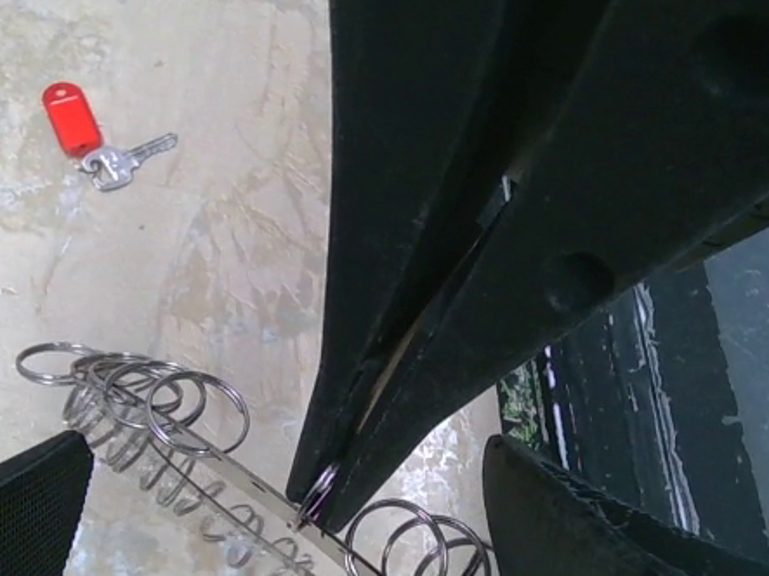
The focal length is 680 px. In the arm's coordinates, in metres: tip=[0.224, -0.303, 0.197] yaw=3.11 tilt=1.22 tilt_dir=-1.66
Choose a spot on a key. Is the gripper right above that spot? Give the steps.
Key: at (73, 115)
Where the gripper would land: (285, 452)
Error right in the image ≈ -0.102 m
Error up in the image ≈ 0.218 m
Image right, in the arm's axes = (cos(yaw), sin(yaw)) = (cos(3.11), sin(3.11)) = (-1.000, 0.032)
Image up, in the arm's axes = (-sin(yaw), cos(yaw)) = (-0.032, -1.000)
Move = error right · image right + error up · image up = -0.102 · (-1.000, 0.032) + 0.218 · (-0.032, -1.000) = (0.095, -0.221) m
Target = tip + move = (0.224, -0.303) + (0.095, -0.221) = (0.319, -0.524) m
Length of the move = √(0.095² + (-0.221)²) = 0.241 m
Lined up (within 0.02 m)? 0.241 ≥ 0.02, so no
